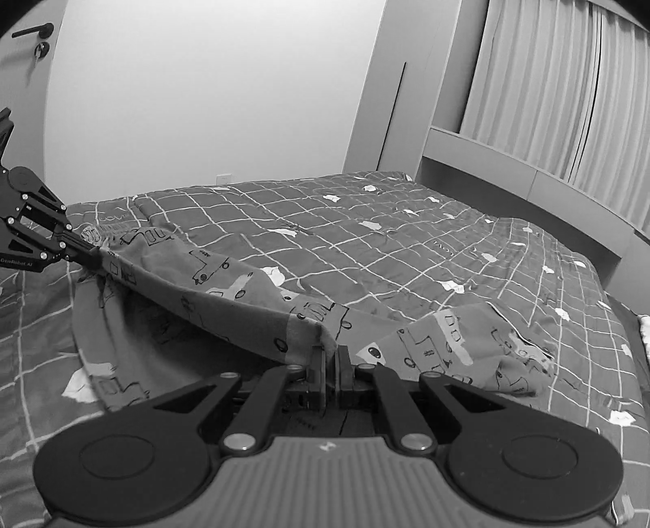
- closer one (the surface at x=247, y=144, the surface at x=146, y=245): the surface at x=146, y=245
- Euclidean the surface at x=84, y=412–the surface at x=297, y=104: 176.8 cm
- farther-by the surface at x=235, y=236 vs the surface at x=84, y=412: 28.7 cm
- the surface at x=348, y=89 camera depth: 171.0 cm
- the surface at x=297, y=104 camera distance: 152.5 cm
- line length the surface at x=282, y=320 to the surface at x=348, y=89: 203.6 cm
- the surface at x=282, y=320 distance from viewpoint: 14.7 cm
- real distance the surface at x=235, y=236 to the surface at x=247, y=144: 123.7 cm
